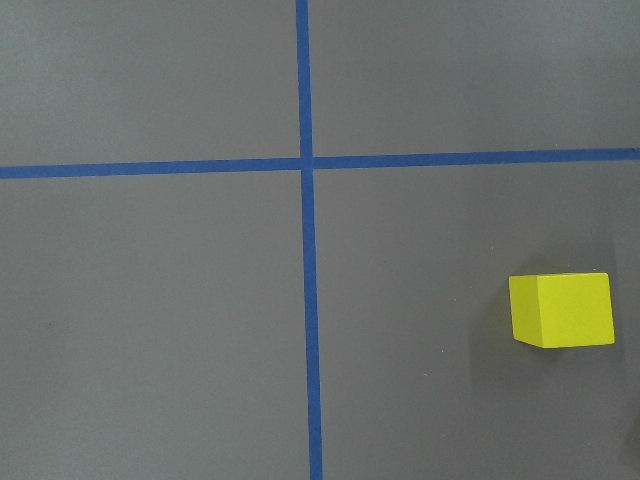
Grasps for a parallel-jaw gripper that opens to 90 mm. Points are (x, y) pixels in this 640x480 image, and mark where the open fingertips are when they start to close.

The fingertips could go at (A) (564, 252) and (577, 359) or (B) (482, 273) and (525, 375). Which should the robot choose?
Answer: A

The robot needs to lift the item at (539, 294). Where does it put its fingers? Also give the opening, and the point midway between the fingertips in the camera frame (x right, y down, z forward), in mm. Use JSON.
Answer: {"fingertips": [[547, 252], [565, 360]], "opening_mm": 82, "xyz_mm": [178, 49, 349]}

